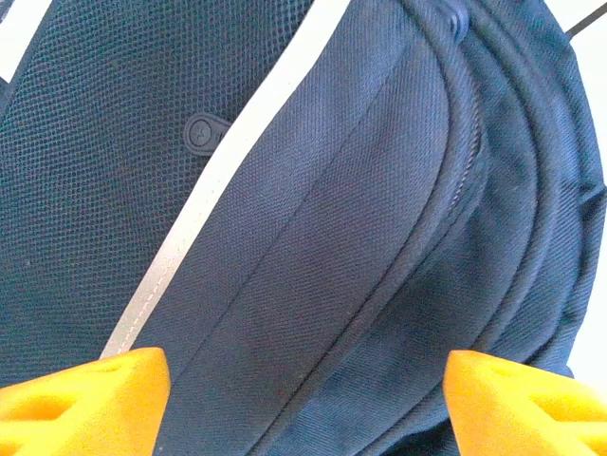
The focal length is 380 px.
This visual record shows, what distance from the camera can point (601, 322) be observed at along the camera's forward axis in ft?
0.51

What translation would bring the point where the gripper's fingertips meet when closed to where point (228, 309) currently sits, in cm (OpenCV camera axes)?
(-2.4, -0.9, 2.4)

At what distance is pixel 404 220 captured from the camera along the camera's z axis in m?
0.10

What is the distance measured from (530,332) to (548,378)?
0.04 meters

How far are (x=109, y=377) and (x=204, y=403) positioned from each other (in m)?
0.06

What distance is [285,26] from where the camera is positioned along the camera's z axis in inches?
4.04

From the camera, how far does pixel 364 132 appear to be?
3.90 inches

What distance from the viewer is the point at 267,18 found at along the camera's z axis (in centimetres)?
10.4

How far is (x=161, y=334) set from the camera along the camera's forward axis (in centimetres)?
12.5

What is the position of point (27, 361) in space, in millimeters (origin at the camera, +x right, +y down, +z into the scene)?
(-116, 55, 157)

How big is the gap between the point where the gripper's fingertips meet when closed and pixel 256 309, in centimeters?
2.8

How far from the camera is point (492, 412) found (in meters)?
0.07

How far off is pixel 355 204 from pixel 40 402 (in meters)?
0.08

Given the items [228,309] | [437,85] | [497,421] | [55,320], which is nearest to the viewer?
[497,421]

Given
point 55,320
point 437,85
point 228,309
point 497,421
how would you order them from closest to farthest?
1. point 497,421
2. point 437,85
3. point 228,309
4. point 55,320

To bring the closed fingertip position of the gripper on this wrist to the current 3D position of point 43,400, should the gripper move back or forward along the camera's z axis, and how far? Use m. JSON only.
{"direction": "back", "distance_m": 0.023}

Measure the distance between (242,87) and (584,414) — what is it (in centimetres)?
11.0

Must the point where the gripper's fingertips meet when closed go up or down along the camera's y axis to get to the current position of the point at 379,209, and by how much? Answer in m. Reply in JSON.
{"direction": "up", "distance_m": 0.040}

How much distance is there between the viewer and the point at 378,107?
9.7 centimetres

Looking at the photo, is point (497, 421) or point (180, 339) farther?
point (180, 339)

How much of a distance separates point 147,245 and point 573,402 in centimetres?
12.1

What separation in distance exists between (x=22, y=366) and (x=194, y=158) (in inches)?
4.92

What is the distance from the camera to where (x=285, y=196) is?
4.21 inches

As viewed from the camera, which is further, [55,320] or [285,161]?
[55,320]

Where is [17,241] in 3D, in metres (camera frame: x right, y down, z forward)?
(-0.111, 0.005, 0.145)

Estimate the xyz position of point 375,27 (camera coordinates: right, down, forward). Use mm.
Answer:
(19, -52, 95)

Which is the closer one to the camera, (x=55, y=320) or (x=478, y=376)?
(x=478, y=376)
